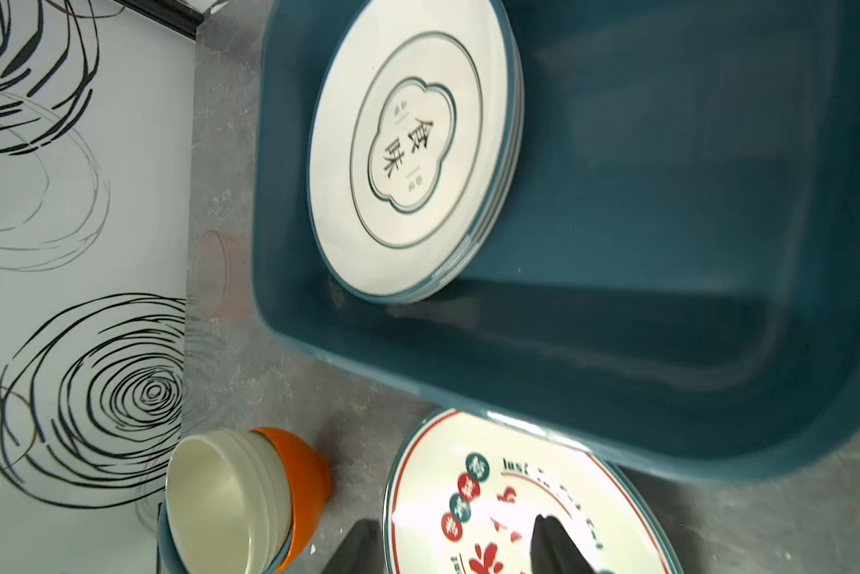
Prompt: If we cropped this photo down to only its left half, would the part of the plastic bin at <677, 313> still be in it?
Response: no

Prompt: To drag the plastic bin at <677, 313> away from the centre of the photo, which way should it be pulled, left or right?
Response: right

